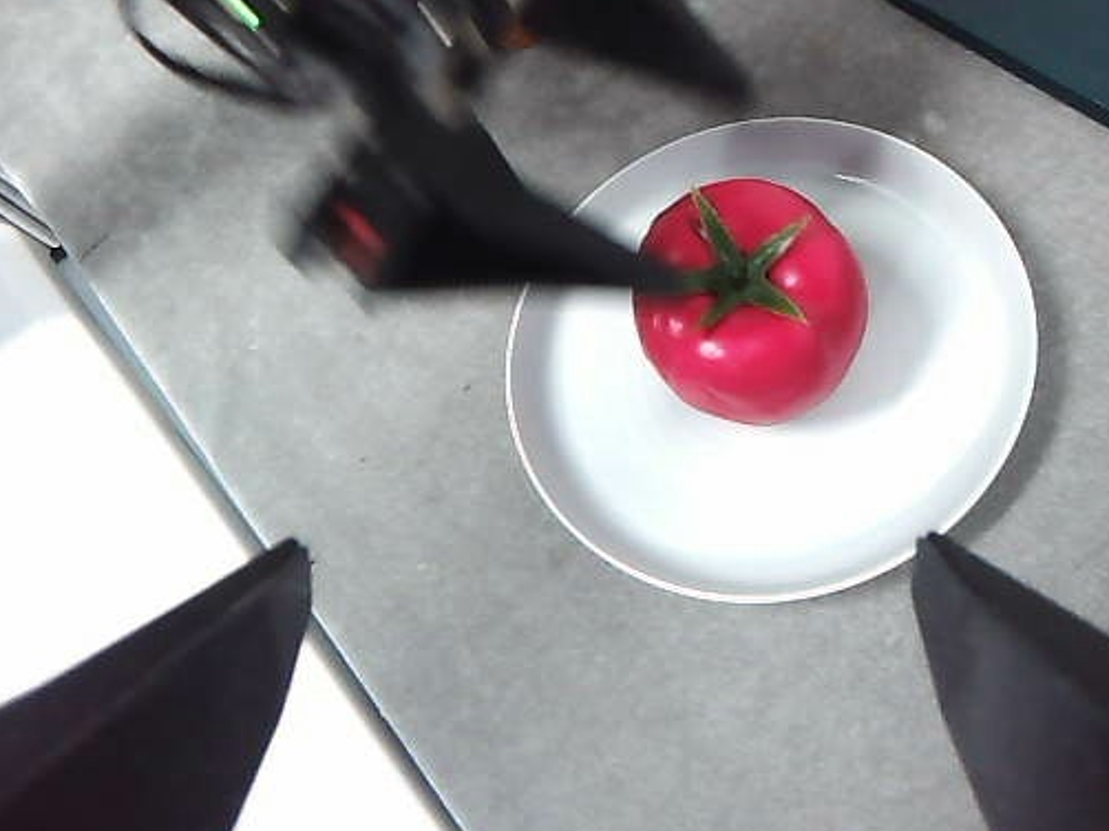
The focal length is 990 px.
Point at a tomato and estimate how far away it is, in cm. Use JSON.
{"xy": [758, 341], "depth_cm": 29.7}
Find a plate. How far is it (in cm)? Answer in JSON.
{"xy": [719, 509], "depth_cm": 34.1}
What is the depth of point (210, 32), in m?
0.282
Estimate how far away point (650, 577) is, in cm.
32.4
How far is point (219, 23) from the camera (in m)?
0.278
